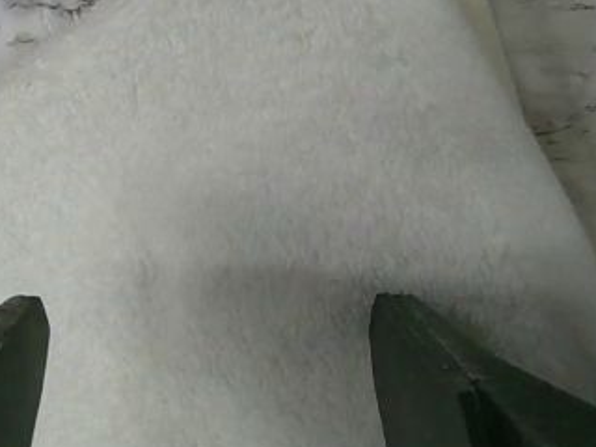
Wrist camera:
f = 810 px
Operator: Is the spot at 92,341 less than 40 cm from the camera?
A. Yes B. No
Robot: A
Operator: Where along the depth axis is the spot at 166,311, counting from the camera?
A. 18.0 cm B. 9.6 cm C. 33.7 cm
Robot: A
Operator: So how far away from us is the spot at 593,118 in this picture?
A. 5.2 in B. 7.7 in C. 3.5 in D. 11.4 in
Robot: A
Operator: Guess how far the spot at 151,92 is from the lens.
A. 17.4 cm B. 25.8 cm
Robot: A
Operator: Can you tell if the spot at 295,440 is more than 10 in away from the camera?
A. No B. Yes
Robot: A
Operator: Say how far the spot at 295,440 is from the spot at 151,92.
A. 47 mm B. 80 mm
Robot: B
